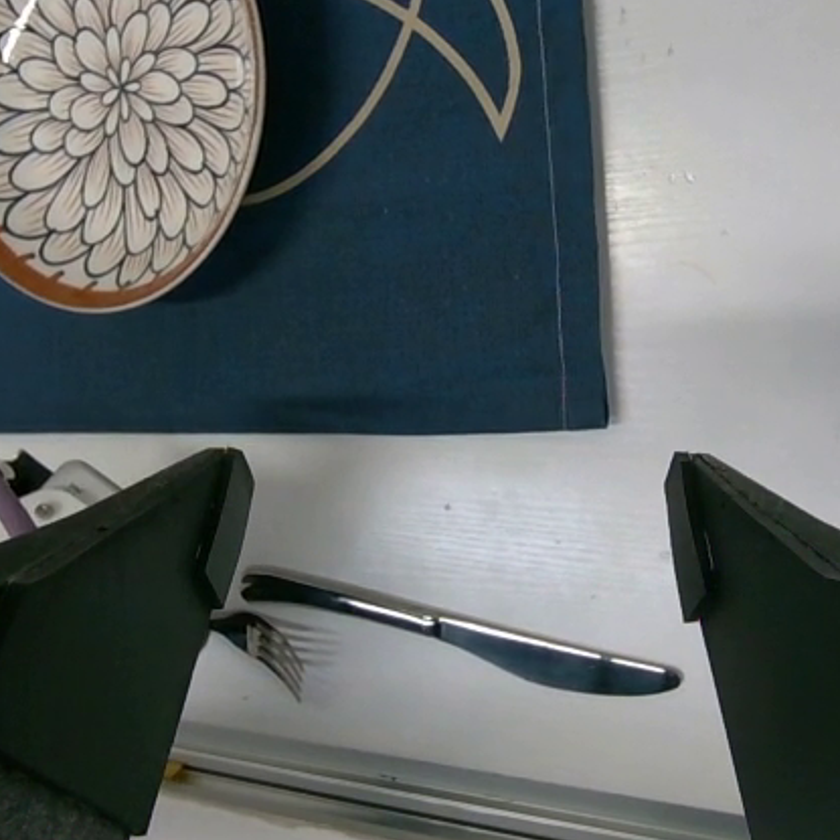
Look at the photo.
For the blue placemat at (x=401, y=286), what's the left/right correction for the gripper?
Left by 32 mm
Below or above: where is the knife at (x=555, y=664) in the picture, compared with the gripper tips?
Below
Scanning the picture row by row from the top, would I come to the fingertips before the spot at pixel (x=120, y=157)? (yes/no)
No
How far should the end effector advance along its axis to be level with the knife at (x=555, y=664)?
46 mm
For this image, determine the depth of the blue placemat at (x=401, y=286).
344 mm
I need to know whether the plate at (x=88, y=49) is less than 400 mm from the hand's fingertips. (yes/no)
Yes
